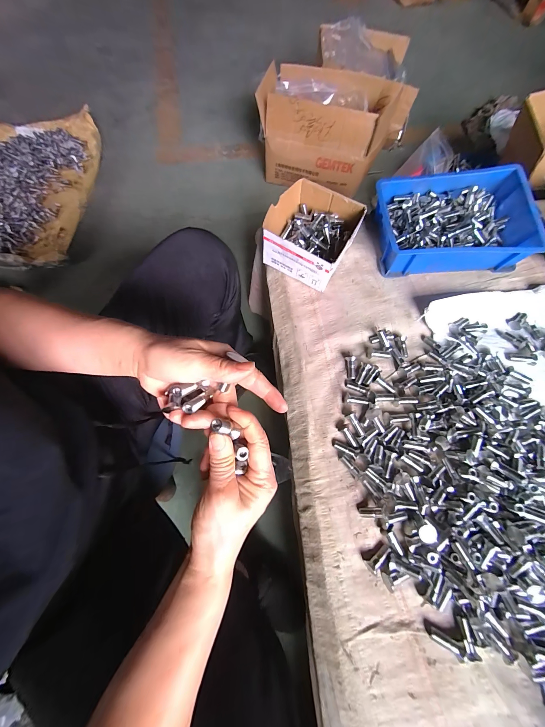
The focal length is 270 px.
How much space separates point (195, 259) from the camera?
1.206 feet

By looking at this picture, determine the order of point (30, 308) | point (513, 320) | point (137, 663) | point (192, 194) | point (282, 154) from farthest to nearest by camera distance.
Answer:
point (192, 194) → point (282, 154) → point (513, 320) → point (30, 308) → point (137, 663)

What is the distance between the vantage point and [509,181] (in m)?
0.446

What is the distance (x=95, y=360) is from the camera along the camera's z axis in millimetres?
263

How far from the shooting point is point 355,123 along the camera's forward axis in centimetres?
75.0

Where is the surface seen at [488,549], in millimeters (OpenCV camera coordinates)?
(261, 221, 337)

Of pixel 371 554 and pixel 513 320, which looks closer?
pixel 371 554

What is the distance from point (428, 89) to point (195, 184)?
1.233 metres

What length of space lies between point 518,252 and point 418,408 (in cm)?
30.7

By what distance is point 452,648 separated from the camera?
32.6 cm

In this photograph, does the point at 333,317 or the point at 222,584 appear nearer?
the point at 222,584

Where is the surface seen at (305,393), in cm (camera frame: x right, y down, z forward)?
(5.2, 4.2, 41.7)

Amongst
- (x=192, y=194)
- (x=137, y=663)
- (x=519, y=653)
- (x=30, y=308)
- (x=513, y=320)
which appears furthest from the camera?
(x=192, y=194)

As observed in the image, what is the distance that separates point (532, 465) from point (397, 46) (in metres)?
1.454

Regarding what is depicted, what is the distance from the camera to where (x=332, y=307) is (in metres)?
0.466

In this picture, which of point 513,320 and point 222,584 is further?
point 513,320

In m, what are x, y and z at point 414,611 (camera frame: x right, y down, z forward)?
(0.172, 0.294, 0.345)

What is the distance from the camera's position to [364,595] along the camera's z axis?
34.9cm

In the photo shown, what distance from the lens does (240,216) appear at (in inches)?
36.98

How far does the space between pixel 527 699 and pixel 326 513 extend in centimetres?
27.4

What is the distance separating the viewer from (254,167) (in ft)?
3.260

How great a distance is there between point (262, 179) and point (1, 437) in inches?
43.62

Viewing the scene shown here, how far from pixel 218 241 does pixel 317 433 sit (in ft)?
1.039
